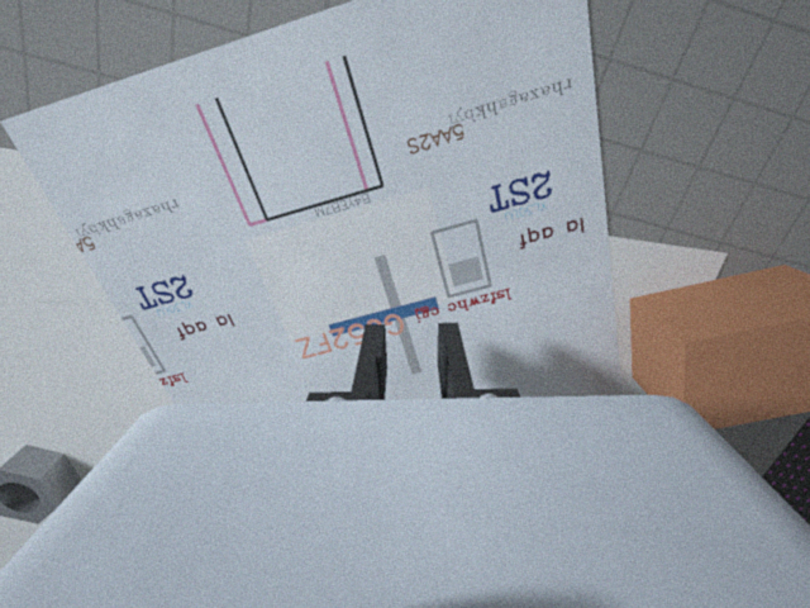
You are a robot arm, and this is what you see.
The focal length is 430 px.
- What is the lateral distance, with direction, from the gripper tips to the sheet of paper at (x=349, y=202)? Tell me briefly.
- Looks like 2.4 cm to the left.
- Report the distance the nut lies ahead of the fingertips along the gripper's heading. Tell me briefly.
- Something like 1.7 cm.
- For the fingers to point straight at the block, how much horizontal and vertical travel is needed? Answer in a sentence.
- Correction is 11.1 cm to the right and 0.2 cm up.
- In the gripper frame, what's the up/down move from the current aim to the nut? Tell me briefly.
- 8.2 cm down.
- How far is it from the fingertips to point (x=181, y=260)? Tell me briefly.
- Roughly 10.3 cm.
